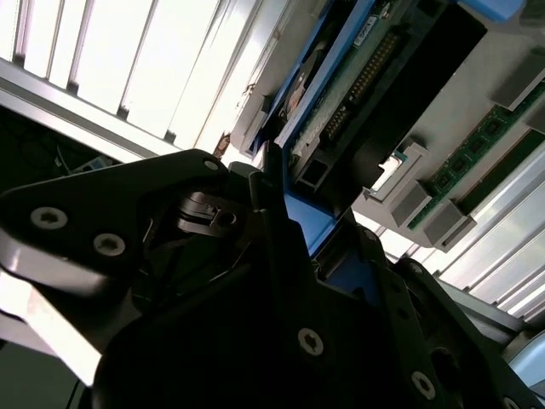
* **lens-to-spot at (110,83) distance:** 9.9 inches
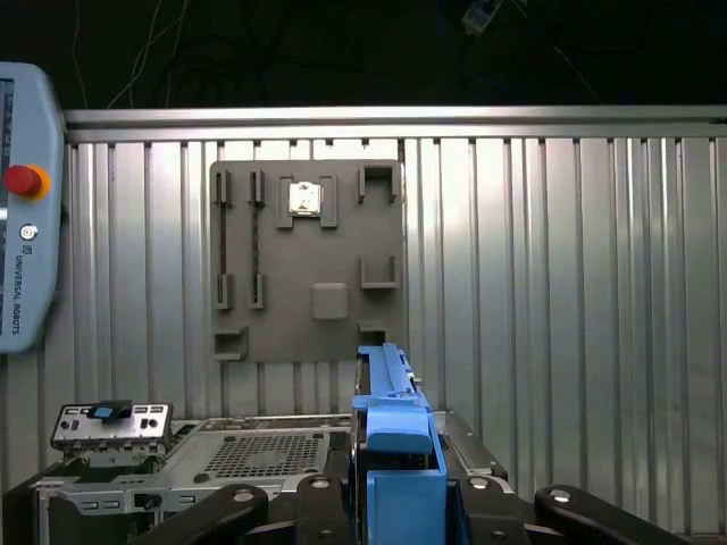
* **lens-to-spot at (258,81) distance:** 51.3 inches
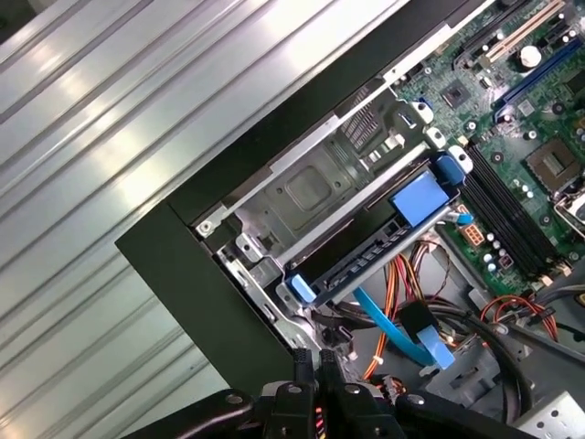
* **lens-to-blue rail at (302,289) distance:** 7.8 inches
